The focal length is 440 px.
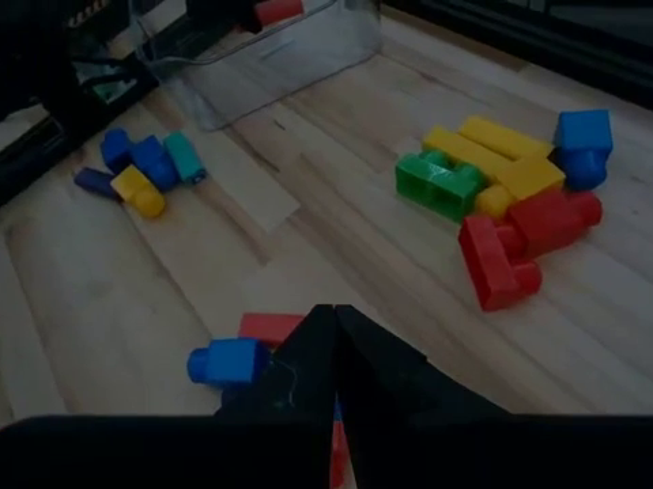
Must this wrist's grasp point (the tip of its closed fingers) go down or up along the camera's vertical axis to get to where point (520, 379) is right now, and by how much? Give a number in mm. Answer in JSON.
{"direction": "down", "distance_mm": 70}

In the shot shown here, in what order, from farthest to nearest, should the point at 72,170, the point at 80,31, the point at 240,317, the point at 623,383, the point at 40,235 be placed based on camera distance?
the point at 80,31 → the point at 72,170 → the point at 40,235 → the point at 240,317 → the point at 623,383

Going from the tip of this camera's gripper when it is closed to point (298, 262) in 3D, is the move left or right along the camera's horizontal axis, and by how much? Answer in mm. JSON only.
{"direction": "left", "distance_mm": 27}

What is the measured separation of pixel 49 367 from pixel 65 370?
0.021m

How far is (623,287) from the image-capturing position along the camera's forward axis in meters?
0.314

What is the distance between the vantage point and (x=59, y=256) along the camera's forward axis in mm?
457

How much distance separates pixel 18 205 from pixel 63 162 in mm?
76

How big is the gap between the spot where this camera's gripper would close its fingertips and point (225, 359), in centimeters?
23.2

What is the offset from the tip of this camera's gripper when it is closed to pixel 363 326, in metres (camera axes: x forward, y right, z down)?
(-0.018, 0.005, -0.002)

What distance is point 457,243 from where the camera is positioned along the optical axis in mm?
358

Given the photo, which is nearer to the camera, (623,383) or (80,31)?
(623,383)

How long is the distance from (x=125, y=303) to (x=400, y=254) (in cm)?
25.6

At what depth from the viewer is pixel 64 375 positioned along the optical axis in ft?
1.247

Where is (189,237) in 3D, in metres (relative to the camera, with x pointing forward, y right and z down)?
(0.426, -0.135, -0.007)

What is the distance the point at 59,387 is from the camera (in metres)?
0.375

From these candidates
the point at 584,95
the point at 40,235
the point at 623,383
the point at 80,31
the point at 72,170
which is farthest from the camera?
the point at 80,31

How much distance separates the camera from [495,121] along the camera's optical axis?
410mm

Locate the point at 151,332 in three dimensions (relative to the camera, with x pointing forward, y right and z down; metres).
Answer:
(0.382, -0.156, 0.078)

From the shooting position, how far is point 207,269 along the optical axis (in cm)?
40.2

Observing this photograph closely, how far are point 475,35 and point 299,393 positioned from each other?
49.3 centimetres

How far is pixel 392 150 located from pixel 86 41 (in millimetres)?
512

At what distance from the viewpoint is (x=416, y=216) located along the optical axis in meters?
0.379

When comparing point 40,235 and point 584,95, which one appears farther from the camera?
point 40,235

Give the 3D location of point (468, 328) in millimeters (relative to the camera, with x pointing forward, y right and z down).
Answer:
(323, 101, 60)

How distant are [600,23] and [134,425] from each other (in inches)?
77.49

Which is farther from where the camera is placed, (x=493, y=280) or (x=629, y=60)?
(x=629, y=60)

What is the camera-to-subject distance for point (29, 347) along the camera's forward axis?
0.405 m
